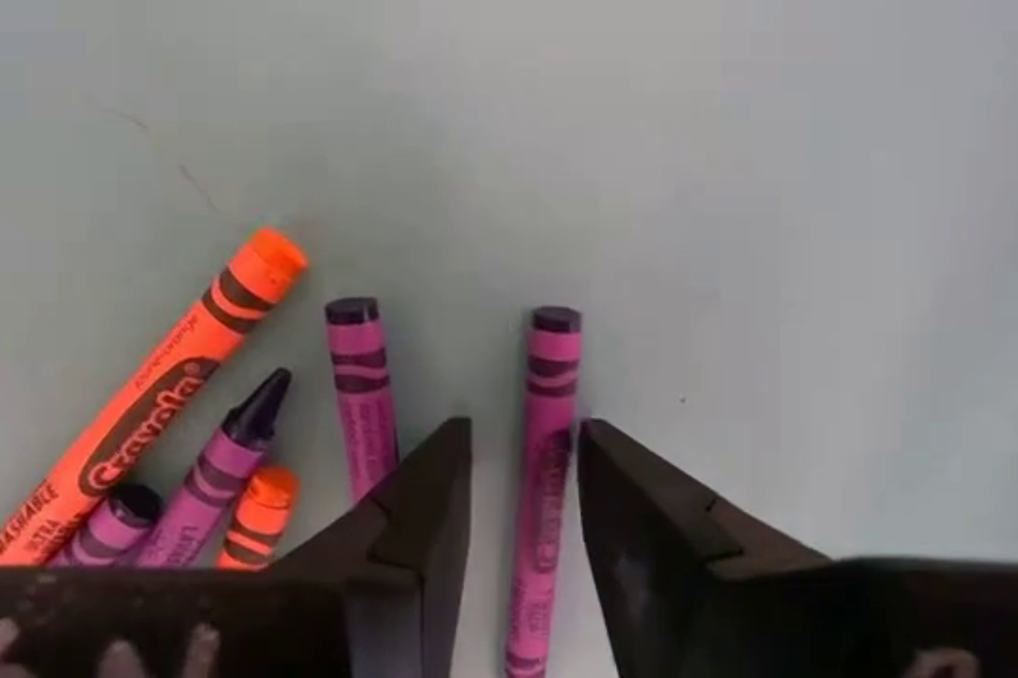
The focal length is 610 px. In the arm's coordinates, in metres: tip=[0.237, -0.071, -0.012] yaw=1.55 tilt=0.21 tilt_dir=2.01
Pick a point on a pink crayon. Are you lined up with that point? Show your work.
Pink crayon: pixel (543, 479)
Going straight down, the gripper lands at: (513, 446)
Offset right in the picture ≈ 0.005 m
Offset up in the picture ≈ -0.005 m
Picture right, in the arm's axes = (cos(yaw), sin(yaw)) = (cos(1.55), sin(1.55)) = (0.021, 1.000)
Picture up, in the arm's axes = (-sin(yaw), cos(yaw)) = (-1.000, 0.021)
Move = offset right × picture right + offset up × picture up = 0.005 × (0.021, 1.000) + (-0.005) × (-1.000, 0.021) = (0.005, 0.005) m
Target = tip + move = (0.237, -0.071) + (0.005, 0.005) = (0.242, -0.066) m
Length of the move = √(0.005² + 0.005²) = 0.007 m
Lined up (within 0.02 m)? 0.007 < 0.02, so yes
